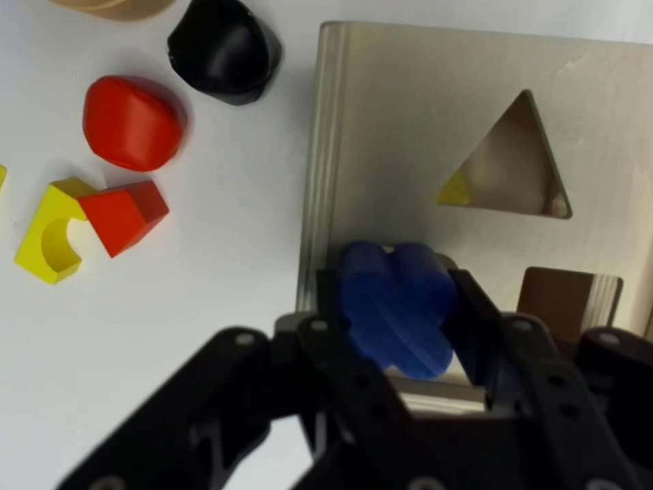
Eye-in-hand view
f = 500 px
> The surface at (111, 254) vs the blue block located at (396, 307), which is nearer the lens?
The blue block located at (396, 307) is nearer.
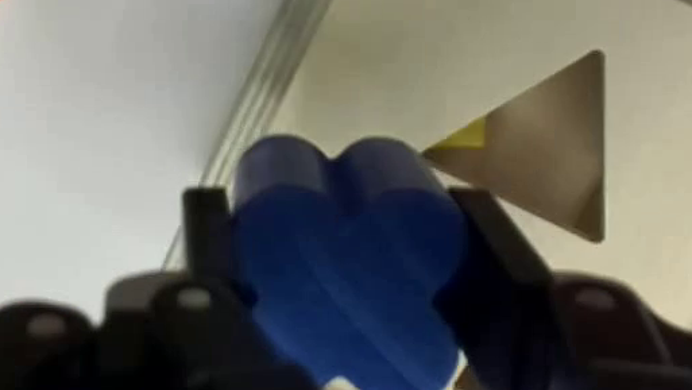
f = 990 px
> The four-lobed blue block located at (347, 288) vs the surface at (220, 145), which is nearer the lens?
The four-lobed blue block located at (347, 288) is nearer.
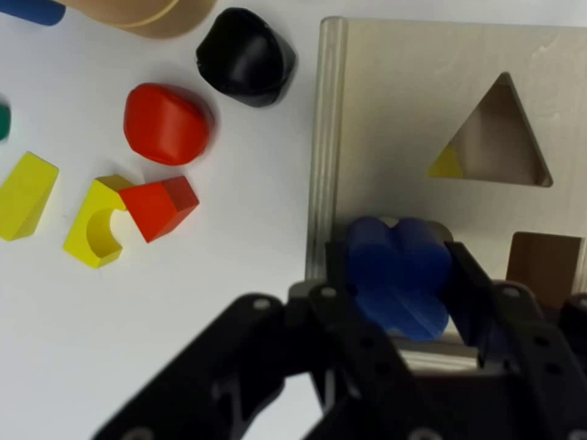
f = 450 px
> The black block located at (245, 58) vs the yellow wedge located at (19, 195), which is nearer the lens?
The black block is nearer.
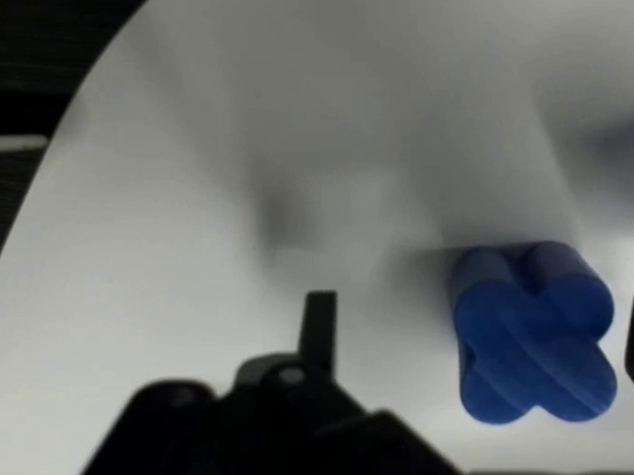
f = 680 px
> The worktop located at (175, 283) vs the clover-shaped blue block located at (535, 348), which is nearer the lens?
The clover-shaped blue block is nearer.
